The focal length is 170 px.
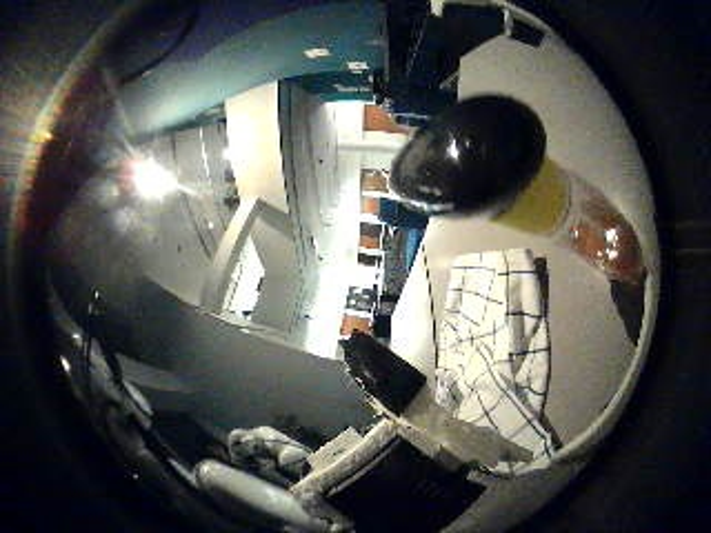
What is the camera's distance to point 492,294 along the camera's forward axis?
25.1 cm

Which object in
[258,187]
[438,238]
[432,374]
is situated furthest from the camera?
[258,187]

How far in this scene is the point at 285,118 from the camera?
8.745 ft

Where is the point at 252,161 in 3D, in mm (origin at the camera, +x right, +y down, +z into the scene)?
(-2222, -2260, 3019)

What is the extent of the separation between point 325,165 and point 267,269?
3.556m

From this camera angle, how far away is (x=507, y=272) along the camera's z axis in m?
0.180

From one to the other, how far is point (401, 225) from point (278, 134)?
9.937ft

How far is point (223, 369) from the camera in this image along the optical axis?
189.3cm

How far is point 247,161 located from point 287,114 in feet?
4.429

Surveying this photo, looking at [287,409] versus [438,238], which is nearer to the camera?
[438,238]

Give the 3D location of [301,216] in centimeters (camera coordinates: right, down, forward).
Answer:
(-131.8, -118.8, 412.4)

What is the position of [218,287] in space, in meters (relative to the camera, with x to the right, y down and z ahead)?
(-2.598, 0.477, 2.719)

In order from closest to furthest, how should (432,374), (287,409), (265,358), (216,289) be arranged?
1. (432,374)
2. (287,409)
3. (265,358)
4. (216,289)

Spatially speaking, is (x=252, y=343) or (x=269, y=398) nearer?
(x=269, y=398)

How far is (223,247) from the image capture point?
3.042 meters

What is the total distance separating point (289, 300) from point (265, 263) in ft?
4.331

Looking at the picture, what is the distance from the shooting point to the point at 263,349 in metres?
2.109

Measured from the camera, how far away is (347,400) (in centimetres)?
176.4

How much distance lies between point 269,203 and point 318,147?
6.876 feet

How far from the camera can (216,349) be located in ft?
6.686

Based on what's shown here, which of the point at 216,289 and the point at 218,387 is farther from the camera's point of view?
the point at 216,289

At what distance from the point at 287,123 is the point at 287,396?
16.012ft

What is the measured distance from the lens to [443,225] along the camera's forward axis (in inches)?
22.59
